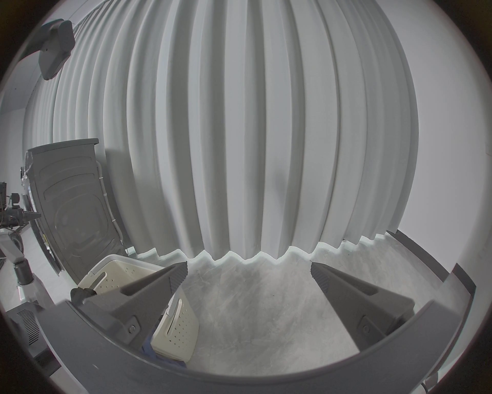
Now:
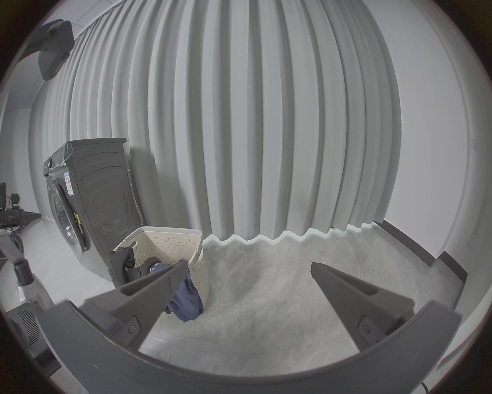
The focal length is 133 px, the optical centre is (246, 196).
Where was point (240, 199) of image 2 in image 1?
[236, 212]
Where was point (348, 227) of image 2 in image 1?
[361, 239]
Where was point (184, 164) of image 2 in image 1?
[166, 168]
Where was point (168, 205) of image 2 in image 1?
[150, 217]
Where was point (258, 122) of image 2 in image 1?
[260, 113]
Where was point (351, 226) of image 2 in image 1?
[364, 238]
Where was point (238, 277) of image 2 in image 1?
[235, 310]
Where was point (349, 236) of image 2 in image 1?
[362, 250]
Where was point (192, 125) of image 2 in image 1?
[175, 118]
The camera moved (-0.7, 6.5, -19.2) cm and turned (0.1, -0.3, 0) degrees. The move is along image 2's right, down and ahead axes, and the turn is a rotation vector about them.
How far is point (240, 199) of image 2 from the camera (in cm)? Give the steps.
In image 1: (236, 212)
Lens distortion: small
Without the rotation = (236, 212) rotated by (-0.1, 0.3, 0) degrees = (237, 212)
Shift in y = 212 - 199 = 13 px
Pixels from centre = 212 - 196 = 16 px
Depth = (focal length * move down - pixels from centre * move ahead) / shift = (133 * 6.5 - 16 * (-19.2)) / 13 = (864.5 - (-307.2)) / 13 = 1171.7 / 13 = 90.1 cm
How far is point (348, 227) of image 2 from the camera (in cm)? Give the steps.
In image 1: (361, 239)
Lens distortion: too large to triangulate
Estimated depth: about 106.3 cm
